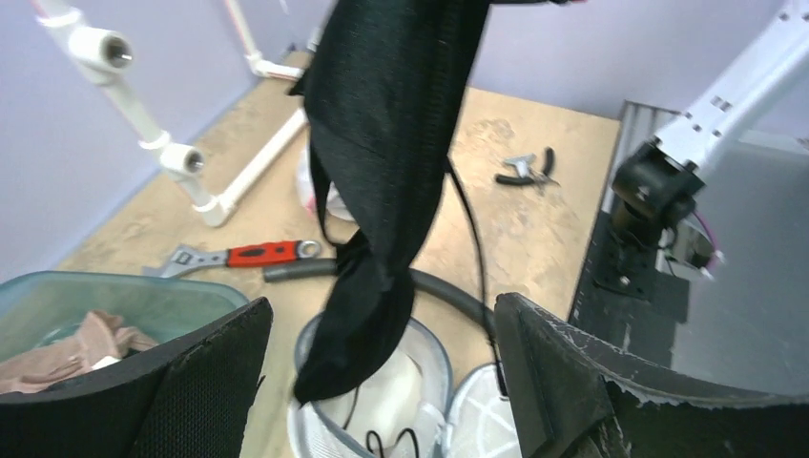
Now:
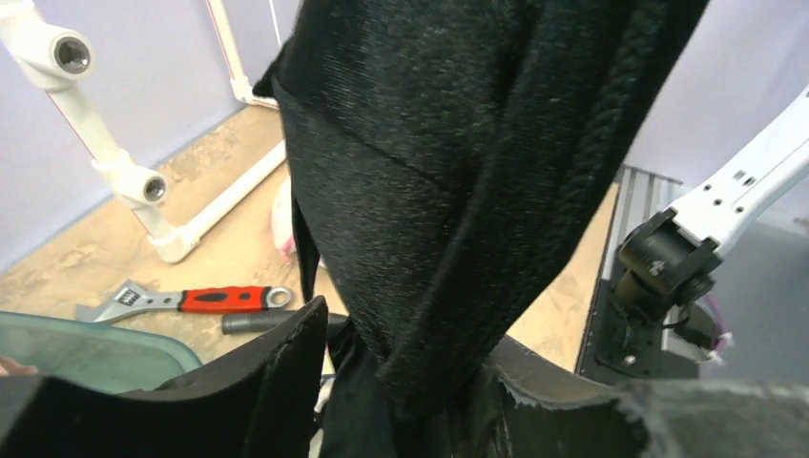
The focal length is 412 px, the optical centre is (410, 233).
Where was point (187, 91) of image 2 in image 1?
[208, 71]
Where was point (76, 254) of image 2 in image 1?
[135, 226]
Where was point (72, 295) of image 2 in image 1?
[137, 259]
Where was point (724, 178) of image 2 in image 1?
[703, 106]
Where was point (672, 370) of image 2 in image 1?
[664, 288]
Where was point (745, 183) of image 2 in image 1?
[724, 108]
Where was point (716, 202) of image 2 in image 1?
[696, 128]
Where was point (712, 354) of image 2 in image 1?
[703, 272]
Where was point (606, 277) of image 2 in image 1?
[606, 209]
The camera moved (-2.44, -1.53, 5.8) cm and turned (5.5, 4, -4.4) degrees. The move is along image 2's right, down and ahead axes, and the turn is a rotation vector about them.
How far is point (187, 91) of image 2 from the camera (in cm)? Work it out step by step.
Same point in image 1: (208, 71)
Lens distortion: small
With the camera's turn undone = (208, 71) rotated by (-5.5, -4, 4.4) degrees = (191, 94)
Shift in x = 191 - 187 = 4 px, too small to triangulate
Depth by eye ~ 71.9 cm
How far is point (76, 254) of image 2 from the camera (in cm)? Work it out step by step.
Same point in image 1: (135, 226)
Lens distortion: small
With the camera's turn undone = (135, 226) rotated by (-5.5, -4, 4.4) degrees = (91, 243)
Shift in x = 91 - 76 = 15 px
Pixels from centre = 91 - 410 = -319 px
Depth = (focal length * move right - pixels from centre * move ahead) / shift = (412 * (-2.44) - (-319) * 5.8) / 15 = (-1005.28 - (-1850.2)) / 15 = 844.92 / 15 = 56.3 cm
